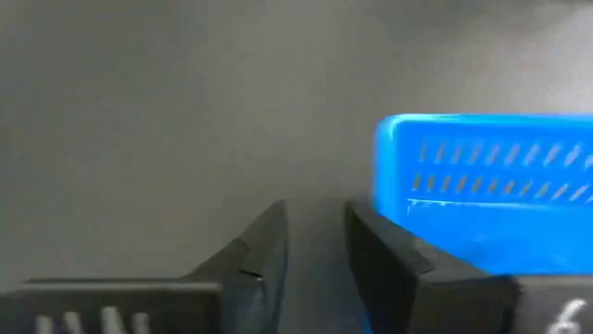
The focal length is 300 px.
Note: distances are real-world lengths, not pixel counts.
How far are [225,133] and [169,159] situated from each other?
0.03 meters

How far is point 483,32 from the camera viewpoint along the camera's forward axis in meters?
0.23

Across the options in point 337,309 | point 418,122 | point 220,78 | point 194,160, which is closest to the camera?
point 418,122

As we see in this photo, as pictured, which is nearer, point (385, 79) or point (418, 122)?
point (418, 122)

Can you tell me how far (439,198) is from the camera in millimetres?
140

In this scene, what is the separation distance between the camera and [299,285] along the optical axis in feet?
0.45

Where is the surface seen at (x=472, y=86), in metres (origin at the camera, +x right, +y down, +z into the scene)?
(0.121, -0.054, 0.205)

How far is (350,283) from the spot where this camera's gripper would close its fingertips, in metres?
0.05

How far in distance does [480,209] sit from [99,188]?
0.18 m

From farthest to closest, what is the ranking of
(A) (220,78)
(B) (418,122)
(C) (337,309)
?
(A) (220,78) > (C) (337,309) > (B) (418,122)

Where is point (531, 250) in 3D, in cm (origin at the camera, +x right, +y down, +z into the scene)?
(10.6, 3.8, 13.4)

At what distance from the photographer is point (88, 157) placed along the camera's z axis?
0.493 ft

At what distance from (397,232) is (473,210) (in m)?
0.08

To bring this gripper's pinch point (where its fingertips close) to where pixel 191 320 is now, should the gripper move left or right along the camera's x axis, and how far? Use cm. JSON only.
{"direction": "left", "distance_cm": 2.3}

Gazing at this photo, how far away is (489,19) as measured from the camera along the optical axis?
242 mm

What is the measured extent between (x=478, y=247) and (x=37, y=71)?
0.25m

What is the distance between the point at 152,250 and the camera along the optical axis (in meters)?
0.13

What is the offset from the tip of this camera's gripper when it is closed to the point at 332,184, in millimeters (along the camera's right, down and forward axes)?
(9, -9, 51)

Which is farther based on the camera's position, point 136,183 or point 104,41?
point 104,41

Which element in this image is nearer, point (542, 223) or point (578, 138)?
point (578, 138)

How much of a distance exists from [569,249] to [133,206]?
0.20 m

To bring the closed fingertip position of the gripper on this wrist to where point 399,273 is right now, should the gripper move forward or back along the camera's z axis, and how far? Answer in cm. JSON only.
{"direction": "back", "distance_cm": 4.2}

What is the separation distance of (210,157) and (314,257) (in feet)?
0.24

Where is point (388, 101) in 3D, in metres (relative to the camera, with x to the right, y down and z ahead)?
(0.059, -0.040, 0.190)

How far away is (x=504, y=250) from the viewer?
0.13 m

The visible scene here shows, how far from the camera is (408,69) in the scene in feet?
0.67

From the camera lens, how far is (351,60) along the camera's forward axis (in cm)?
20.2
